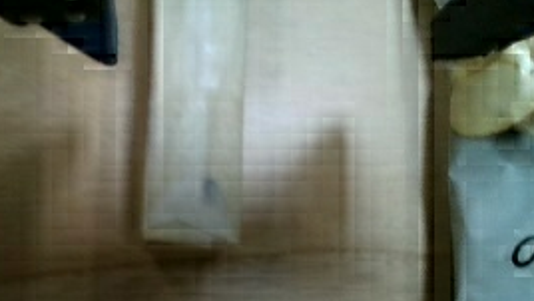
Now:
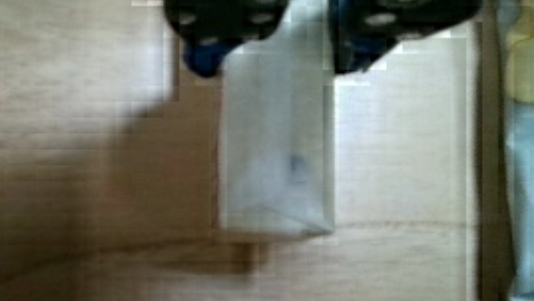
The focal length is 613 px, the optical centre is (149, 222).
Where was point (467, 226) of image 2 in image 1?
[416, 255]
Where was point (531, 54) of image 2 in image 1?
[469, 88]
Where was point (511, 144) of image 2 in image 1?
[450, 175]
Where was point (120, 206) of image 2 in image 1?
[70, 229]
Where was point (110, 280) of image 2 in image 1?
[58, 300]
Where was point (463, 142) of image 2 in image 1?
[411, 171]
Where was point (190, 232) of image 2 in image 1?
[137, 256]
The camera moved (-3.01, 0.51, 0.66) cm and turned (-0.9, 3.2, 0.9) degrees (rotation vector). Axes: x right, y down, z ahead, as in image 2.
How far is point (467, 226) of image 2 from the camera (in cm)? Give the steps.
In image 1: (416, 255)
Lens distortion: small
Without the rotation = (416, 255) rotated by (0.9, -3.2, -0.9) degrees = (376, 241)
Shift in x = 376 - 467 = -91 px
Pixels from centre = 376 - 149 = 227 px
Depth = (focal length × move right - pixels from centre × move ahead) / shift = (613 × (-3.01) - 227 × 0.66) / (-91) = (-1845.13 - 149.82) / (-91) = -1994.95 / (-91) = 21.9 cm
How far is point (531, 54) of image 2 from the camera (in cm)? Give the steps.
In image 1: (469, 88)
Lens distortion: small
Without the rotation = (469, 88) rotated by (0.9, -3.2, -0.9) degrees = (426, 77)
Shift in x = 426 - 531 = -105 px
Pixels from centre = 426 - 149 = 277 px
Depth = (focal length × move right - pixels from centre × move ahead) / shift = (613 × (-3.01) - 277 × 0.66) / (-105) = (-1845.13 - 182.82) / (-105) = -2027.95 / (-105) = 19.3 cm
